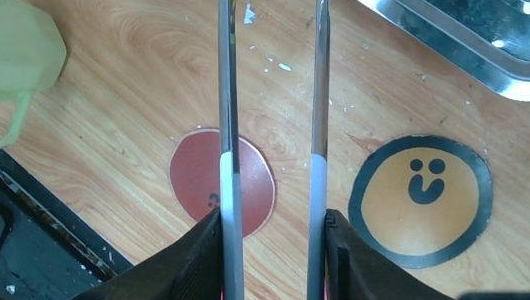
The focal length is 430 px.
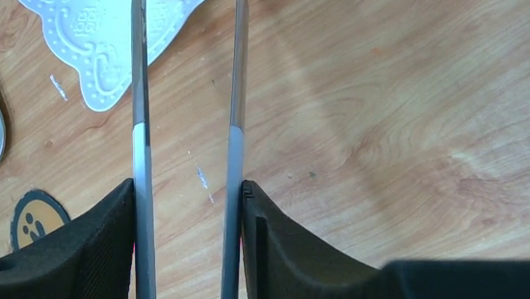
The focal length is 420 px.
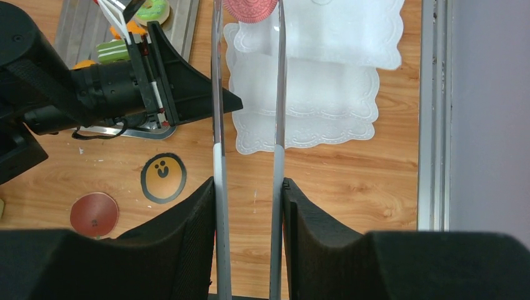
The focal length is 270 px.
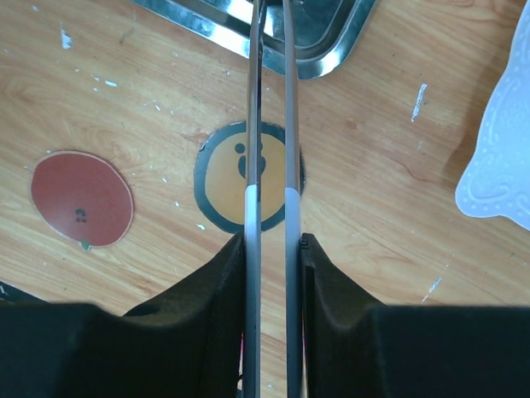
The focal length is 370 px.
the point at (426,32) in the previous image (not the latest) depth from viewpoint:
52.8 centimeters
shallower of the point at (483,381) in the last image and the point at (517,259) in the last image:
the point at (483,381) in the last image
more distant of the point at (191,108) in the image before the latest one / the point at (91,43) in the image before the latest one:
the point at (91,43) in the image before the latest one
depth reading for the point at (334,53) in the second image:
22.7 centimeters
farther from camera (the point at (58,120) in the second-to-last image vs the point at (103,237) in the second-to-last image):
the point at (103,237) in the second-to-last image
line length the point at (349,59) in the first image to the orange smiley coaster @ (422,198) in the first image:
9.8 centimeters
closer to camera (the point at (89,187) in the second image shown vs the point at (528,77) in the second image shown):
the point at (528,77) in the second image shown
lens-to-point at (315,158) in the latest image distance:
26.7 centimeters
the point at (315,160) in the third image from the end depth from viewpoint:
23.7 centimeters
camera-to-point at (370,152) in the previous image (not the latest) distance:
49.2 centimeters
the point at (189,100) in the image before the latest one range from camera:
28.1 centimeters
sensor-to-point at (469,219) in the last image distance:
26.2 centimeters
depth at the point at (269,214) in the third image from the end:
11.0 centimeters
